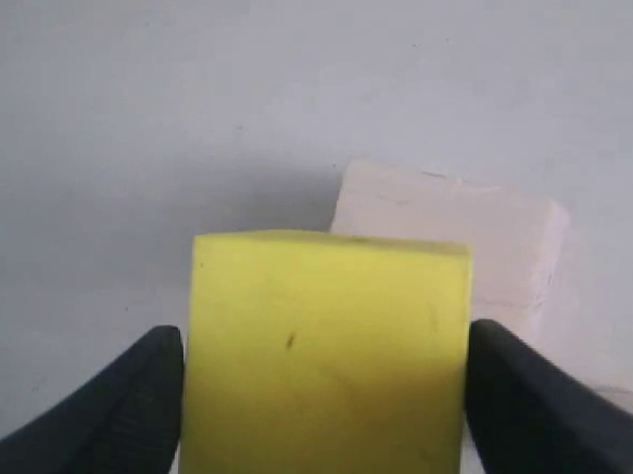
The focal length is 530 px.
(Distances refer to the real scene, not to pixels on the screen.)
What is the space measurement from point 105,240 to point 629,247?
0.343 meters

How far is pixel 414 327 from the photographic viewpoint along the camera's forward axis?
4.03 inches

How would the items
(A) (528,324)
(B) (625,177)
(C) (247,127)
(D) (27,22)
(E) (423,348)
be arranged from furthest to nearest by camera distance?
(D) (27,22) → (C) (247,127) → (B) (625,177) → (A) (528,324) → (E) (423,348)

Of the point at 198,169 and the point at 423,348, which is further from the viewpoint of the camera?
the point at 198,169

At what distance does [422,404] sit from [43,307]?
0.419 m

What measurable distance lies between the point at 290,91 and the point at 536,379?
0.880 feet

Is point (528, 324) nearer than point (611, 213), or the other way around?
point (528, 324)

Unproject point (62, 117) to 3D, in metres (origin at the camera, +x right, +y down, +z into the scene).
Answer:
(-0.209, -0.098, 0.440)

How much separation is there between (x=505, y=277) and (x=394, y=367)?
0.326 feet

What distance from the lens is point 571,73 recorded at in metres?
0.250

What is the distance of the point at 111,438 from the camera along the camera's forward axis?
84mm

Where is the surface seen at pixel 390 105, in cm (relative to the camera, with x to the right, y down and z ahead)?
(4.1, -7.3, 29.5)

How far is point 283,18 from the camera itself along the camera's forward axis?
1.089ft

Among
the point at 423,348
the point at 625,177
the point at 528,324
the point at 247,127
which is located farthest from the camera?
the point at 247,127

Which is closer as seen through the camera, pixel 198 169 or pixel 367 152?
pixel 367 152

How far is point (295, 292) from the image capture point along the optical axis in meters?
0.103

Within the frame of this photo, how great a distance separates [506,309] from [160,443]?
0.414 ft

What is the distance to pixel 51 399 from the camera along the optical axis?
0.436 m

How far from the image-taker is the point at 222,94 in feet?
1.167

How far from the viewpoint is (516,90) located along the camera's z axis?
0.262 m

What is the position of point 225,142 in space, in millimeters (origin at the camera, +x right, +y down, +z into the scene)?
(-61, -63, 353)

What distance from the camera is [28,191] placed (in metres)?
0.460

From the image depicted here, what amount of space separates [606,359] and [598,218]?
63 millimetres
